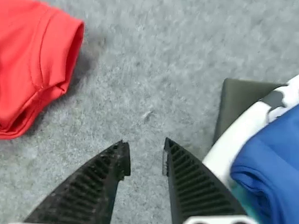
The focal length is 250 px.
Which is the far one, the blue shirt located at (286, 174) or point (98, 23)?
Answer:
point (98, 23)
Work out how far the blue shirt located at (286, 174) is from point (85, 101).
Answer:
159 millimeters
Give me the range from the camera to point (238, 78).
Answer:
251 millimeters
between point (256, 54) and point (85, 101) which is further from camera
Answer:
point (256, 54)
